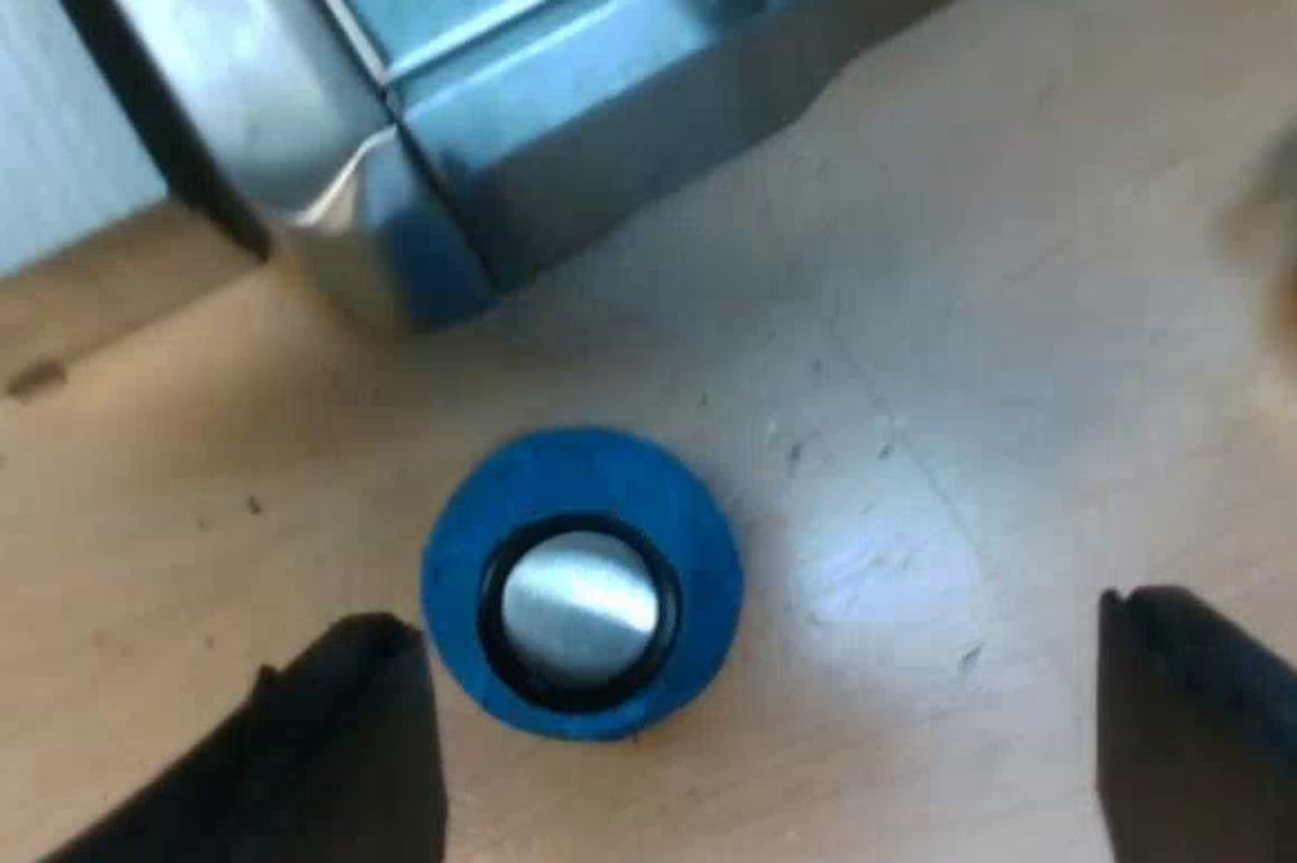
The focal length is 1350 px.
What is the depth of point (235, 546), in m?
0.233
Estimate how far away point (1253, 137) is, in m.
0.269
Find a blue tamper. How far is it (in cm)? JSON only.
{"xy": [582, 584], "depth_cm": 21.3}
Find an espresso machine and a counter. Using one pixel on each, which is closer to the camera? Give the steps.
Espresso machine: pixel (560, 59), depth ≈ 19.8 cm
Counter: pixel (962, 349), depth ≈ 25.4 cm
Comparison: 19.8 < 25.4
Closer to the camera: espresso machine
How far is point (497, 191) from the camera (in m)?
0.196
